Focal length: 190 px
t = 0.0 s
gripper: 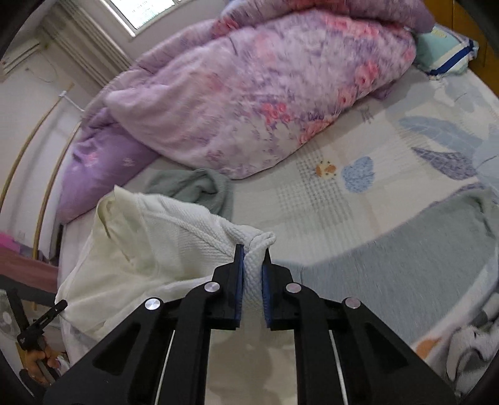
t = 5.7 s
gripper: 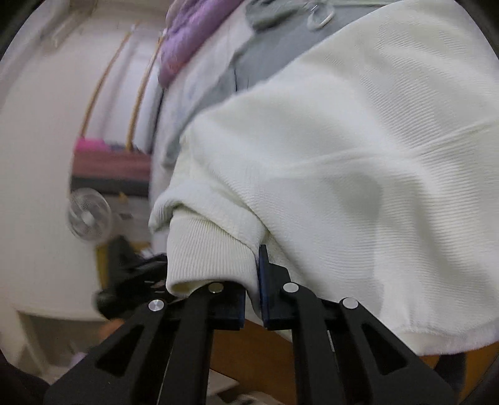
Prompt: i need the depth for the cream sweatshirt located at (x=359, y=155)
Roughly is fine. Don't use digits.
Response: eleven centimetres

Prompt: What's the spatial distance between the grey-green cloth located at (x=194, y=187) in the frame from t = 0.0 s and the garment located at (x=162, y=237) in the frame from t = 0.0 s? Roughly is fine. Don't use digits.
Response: nineteen centimetres

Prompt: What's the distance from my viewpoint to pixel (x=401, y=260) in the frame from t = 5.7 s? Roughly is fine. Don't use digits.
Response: ten centimetres

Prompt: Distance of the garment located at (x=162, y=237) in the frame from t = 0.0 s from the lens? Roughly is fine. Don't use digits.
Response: nineteen centimetres

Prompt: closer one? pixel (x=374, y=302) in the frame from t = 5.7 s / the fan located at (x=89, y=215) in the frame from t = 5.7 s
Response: pixel (x=374, y=302) in the frame from t = 5.7 s

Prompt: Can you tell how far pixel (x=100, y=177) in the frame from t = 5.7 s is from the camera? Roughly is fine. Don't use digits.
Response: one hundred seventeen centimetres

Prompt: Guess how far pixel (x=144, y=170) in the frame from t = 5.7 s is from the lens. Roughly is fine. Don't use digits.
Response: one hundred forty-two centimetres

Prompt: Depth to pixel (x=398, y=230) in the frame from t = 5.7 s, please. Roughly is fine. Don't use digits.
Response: ten centimetres

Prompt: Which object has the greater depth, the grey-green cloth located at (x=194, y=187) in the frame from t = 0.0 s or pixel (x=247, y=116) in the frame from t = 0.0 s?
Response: the grey-green cloth located at (x=194, y=187) in the frame from t = 0.0 s

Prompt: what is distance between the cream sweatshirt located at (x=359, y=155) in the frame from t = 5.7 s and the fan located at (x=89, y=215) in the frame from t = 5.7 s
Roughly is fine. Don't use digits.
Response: one hundred seventy-seven centimetres

